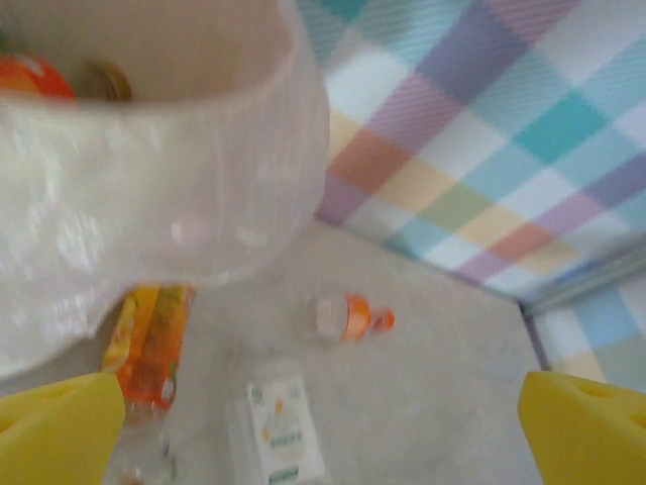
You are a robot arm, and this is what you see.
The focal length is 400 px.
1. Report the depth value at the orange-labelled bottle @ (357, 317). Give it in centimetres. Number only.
47.0
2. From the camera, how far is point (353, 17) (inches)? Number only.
15.2
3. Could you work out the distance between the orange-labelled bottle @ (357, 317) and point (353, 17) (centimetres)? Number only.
32.1
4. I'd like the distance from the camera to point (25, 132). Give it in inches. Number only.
3.5
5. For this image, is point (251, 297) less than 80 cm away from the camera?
yes
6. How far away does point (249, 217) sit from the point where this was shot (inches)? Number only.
6.2
